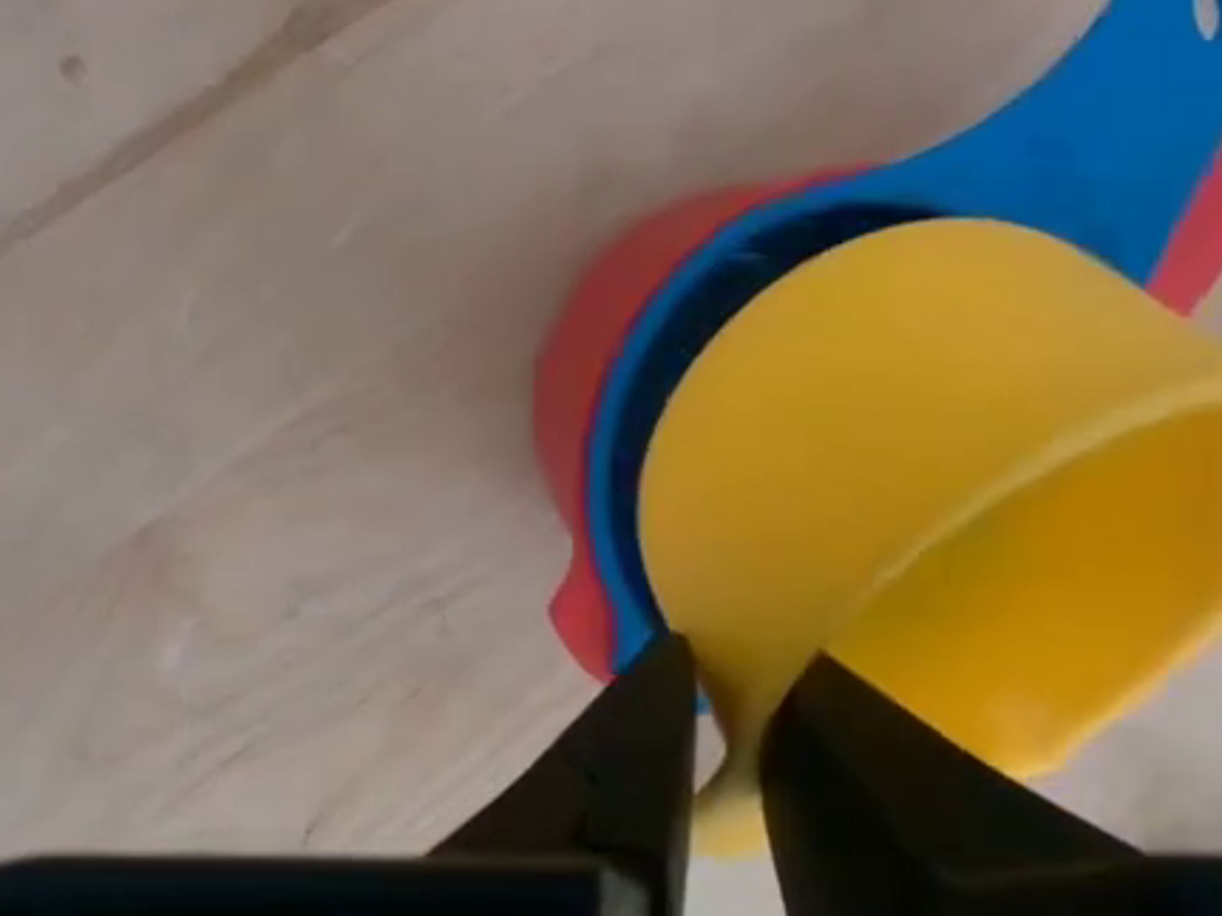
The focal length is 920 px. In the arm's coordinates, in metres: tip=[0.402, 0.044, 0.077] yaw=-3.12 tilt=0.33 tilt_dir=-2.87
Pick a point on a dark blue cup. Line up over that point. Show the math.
Dark blue cup: pixel (1135, 151)
Where the gripper would land: (651, 600)
Gap right in the image ≈ 0.077 m
Gap up in the image ≈ 0.062 m
Image right, in the arm's axes = (cos(yaw), sin(yaw)) = (cos(-3.12), sin(-3.12)) = (-1.000, -0.022)
Image up, in the arm's axes = (-sin(yaw), cos(yaw)) = (0.022, -1.000)
Move = gap right × image right + gap up × image up = 0.077 × (-1.000, -0.022) + 0.062 × (0.022, -1.000) = (-0.076, -0.064) m
New position = tip + move = (0.402, 0.044) + (-0.076, -0.064) = (0.326, -0.020) m
Distance to move = √((-0.076)² + (-0.064)²) = 0.099 m
Lined up before the move (within 0.02 m)? 0.099 ≥ 0.02, so no
